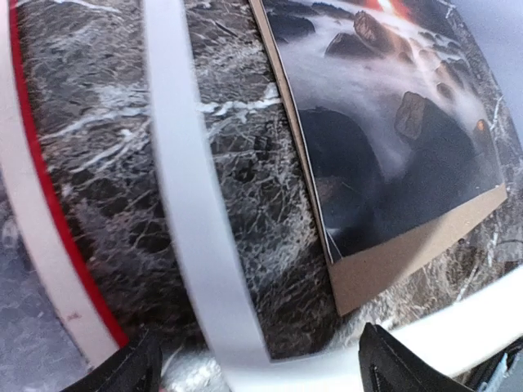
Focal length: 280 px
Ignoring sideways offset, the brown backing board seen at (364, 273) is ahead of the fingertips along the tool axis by 2.4 inches.
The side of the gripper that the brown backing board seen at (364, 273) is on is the right.
